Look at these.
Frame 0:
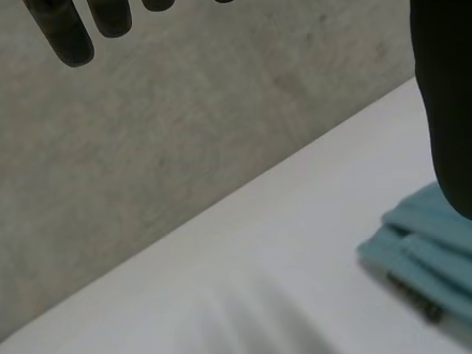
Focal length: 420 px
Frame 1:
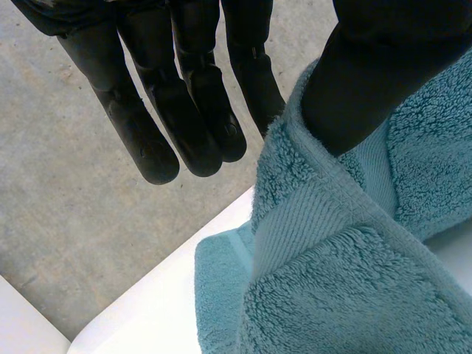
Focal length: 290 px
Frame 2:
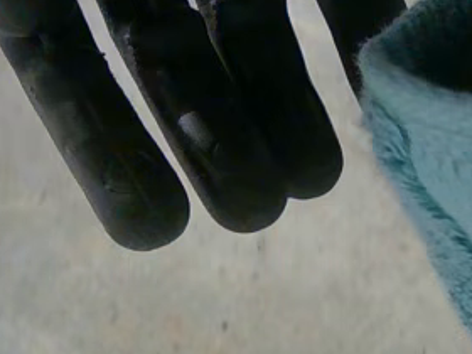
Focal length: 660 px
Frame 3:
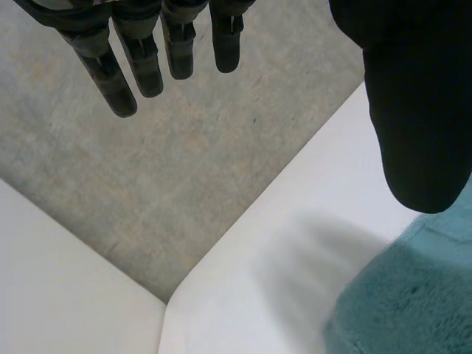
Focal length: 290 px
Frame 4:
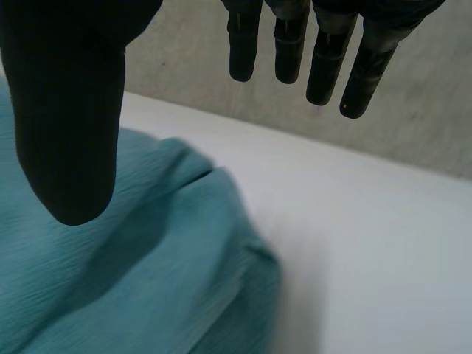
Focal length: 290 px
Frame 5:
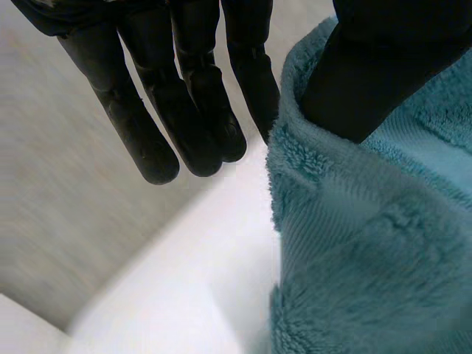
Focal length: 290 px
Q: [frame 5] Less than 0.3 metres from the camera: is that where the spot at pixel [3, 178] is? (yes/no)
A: no
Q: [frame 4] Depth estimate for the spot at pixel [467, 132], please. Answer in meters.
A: 0.600
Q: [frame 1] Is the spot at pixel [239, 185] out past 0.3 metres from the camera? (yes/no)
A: yes
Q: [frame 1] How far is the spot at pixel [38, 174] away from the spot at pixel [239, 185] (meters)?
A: 0.403
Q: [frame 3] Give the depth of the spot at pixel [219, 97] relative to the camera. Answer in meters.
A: 0.505
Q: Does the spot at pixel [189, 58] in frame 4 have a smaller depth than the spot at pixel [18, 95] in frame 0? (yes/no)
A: no
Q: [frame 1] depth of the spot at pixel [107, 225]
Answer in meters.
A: 0.582
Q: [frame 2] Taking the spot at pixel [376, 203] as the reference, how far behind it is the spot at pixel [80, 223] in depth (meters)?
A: 0.129
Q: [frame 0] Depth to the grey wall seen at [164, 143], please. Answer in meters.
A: 0.639
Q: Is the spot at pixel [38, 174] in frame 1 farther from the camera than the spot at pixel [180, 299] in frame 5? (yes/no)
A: yes
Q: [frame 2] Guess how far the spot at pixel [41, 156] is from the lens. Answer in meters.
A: 0.965
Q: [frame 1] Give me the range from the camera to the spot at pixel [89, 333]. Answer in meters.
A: 0.516
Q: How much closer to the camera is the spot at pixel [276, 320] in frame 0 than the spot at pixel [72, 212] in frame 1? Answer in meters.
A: 0.205
